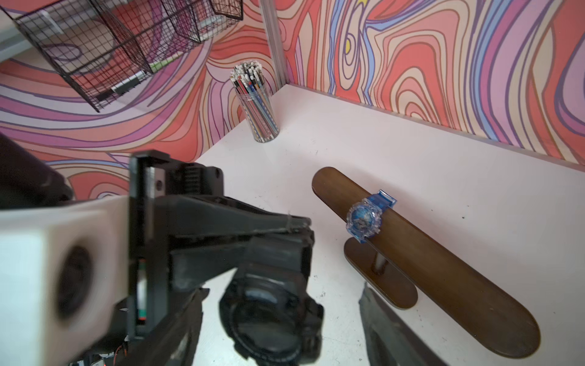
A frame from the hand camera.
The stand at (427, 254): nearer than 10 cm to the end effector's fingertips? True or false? False
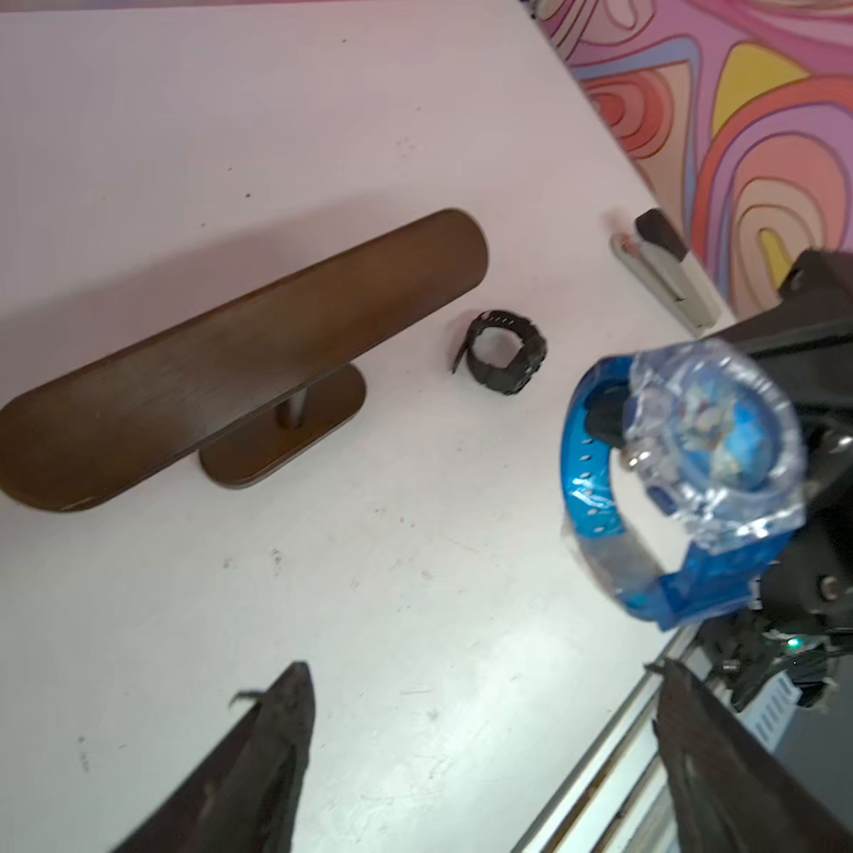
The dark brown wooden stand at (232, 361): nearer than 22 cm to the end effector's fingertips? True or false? True
